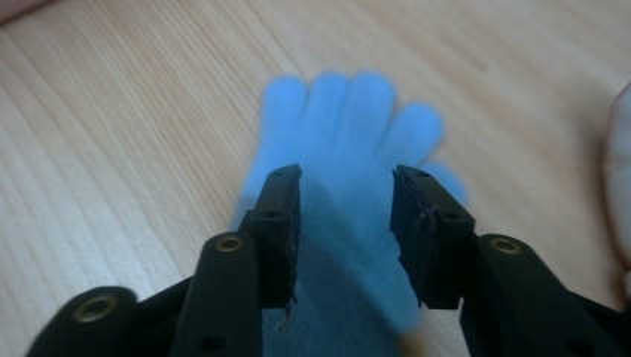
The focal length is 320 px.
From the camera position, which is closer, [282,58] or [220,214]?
[220,214]

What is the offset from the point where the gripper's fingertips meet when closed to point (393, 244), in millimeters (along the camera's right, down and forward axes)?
(20, 18, 6)

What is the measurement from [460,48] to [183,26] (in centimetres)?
13.2

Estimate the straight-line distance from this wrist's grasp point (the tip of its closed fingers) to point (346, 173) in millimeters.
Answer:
18

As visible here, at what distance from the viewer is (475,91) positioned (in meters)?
0.144

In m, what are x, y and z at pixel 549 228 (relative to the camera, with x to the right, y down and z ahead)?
(0.090, 0.019, 0.122)

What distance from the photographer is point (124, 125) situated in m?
0.133

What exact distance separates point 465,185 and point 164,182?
0.118m

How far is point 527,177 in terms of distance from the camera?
0.130 meters

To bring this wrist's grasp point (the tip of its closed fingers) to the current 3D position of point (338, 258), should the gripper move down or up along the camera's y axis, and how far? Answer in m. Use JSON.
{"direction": "down", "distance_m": 0.022}

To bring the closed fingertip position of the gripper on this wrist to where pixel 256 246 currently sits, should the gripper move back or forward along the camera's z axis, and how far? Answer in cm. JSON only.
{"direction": "back", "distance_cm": 4.2}

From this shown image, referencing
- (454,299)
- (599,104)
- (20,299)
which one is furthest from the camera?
(599,104)

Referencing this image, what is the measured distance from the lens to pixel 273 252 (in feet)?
0.236

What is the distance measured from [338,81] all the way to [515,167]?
0.082 meters

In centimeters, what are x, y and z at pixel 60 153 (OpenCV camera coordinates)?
(-10.2, -1.0, 12.8)

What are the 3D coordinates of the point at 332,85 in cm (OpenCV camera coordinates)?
(0.8, -4.1, 14.2)

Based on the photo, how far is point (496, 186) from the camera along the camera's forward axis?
0.128 m

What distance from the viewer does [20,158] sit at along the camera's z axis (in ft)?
0.417

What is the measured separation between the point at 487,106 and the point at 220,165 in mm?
117

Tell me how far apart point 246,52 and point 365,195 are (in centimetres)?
8.6

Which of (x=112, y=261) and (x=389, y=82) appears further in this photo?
(x=389, y=82)

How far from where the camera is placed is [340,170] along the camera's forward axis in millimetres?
128

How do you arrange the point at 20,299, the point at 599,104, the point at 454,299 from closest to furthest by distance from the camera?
the point at 454,299
the point at 20,299
the point at 599,104

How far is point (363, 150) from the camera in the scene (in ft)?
0.430

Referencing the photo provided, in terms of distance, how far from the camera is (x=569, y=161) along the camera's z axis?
0.435 feet

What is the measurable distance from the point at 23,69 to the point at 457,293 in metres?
0.190

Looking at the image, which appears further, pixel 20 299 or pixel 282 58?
pixel 282 58
